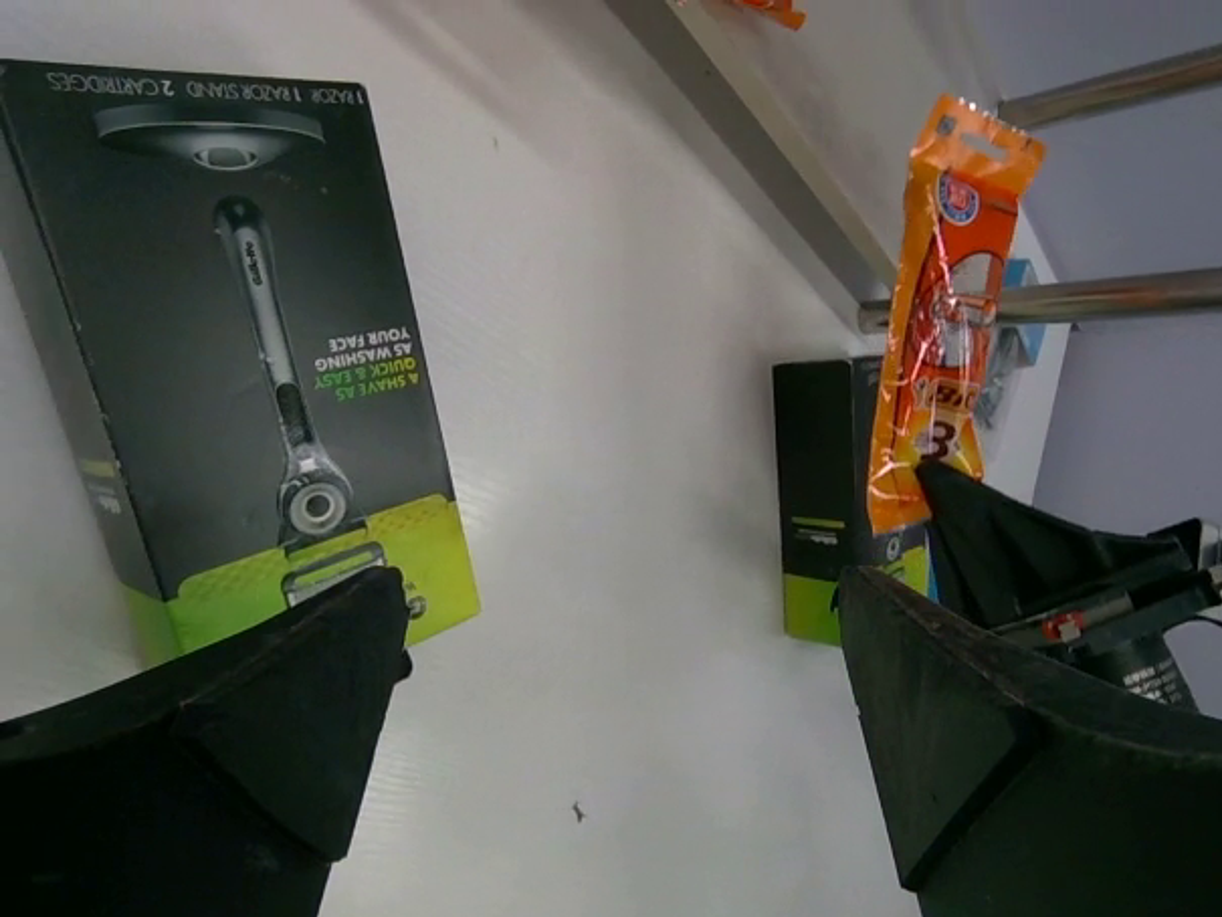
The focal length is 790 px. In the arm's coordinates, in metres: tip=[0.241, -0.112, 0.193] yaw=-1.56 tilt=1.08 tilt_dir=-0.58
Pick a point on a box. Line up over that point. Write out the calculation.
Box: at (198, 243)
Spot straight below the gripper: (322, 532)
Gap right in the image: about -0.032 m
Gap up in the image: about 0.081 m
Image right, in the arm's axes = (cos(yaw), sin(yaw)) = (cos(-1.56), sin(-1.56)) = (0.011, -1.000)
Image up, in the arm's axes = (-sin(yaw), cos(yaw)) = (1.000, 0.011)
Move = gap right * image right + gap up * image up = -0.032 * (0.011, -1.000) + 0.081 * (1.000, 0.011) = (0.081, 0.033) m
Target = tip + move = (0.241, -0.112) + (0.081, 0.033) = (0.322, -0.079) m
Length of the move = sqrt(0.081^2 + 0.033^2) = 0.087 m
Lined up before the move (within 0.02 m)? 0.087 >= 0.02, so no
